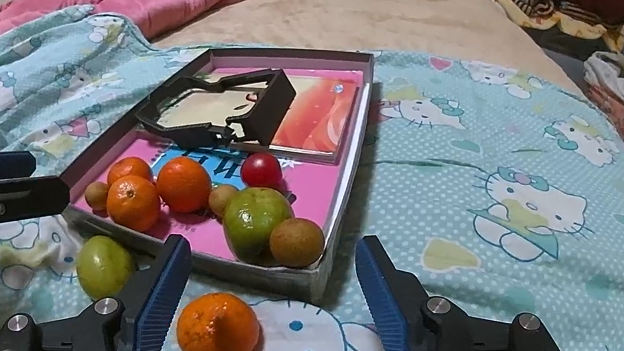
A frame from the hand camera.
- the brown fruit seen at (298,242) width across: 2.7 centimeters.
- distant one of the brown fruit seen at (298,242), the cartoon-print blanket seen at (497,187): The cartoon-print blanket.
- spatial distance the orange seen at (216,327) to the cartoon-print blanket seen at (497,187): 21.8 centimeters.
